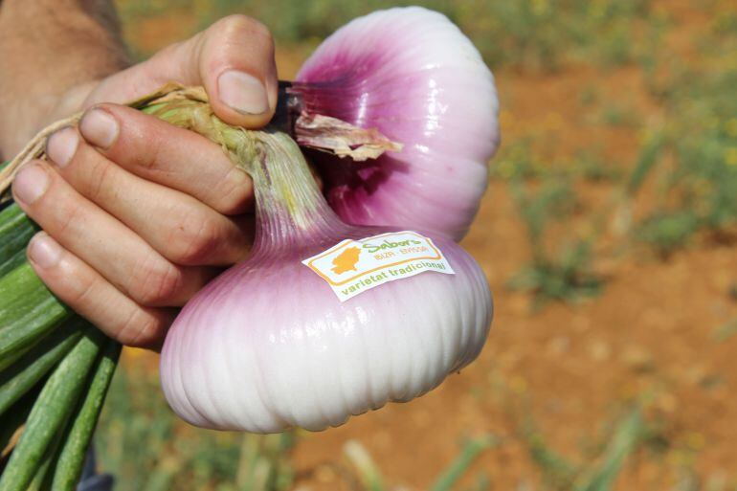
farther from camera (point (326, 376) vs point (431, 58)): point (431, 58)
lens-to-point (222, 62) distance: 51 centimetres
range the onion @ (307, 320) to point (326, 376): 2 centimetres
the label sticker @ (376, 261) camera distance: 47 centimetres
